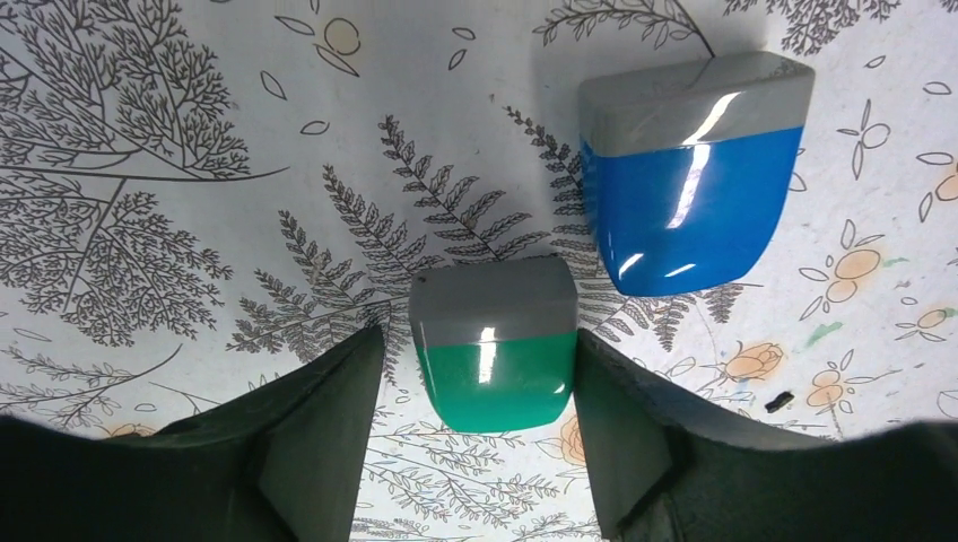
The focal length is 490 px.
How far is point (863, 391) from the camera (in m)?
0.18
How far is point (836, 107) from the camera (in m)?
0.12
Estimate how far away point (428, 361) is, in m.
0.13
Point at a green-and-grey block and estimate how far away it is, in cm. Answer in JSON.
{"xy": [494, 313], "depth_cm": 12.2}
